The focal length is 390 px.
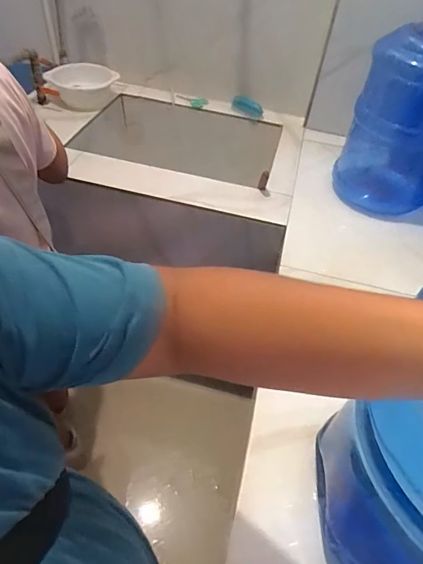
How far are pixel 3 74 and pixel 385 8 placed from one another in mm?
1029

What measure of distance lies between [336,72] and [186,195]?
0.670 metres

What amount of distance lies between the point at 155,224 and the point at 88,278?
2.667 ft

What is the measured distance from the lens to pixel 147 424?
60.86 inches

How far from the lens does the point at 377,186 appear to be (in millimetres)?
1044

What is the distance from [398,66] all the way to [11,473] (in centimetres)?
97.6

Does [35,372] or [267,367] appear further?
[267,367]

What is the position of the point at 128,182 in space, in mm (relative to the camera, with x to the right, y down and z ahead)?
(-217, -260, 1027)

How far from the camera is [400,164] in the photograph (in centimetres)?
98.7

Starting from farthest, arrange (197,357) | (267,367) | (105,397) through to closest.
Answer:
(105,397) > (197,357) > (267,367)

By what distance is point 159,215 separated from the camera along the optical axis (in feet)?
3.452

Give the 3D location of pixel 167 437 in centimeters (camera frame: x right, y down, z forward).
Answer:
(-16.9, 60.2, 152.0)

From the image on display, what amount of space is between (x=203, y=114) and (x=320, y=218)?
22.93 inches

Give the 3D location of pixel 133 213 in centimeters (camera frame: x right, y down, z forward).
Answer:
(-21.4, -18.6, 107.1)

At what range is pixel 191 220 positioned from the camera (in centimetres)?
103.8

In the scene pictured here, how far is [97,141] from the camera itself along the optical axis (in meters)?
1.329

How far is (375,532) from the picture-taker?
16.02 inches

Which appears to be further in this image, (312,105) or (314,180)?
(312,105)

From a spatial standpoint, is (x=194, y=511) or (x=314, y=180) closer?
(x=314, y=180)

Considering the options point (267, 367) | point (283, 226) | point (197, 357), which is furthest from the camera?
point (283, 226)

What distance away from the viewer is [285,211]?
1041mm

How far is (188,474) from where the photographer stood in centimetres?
144.9

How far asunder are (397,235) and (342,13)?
62.7 centimetres
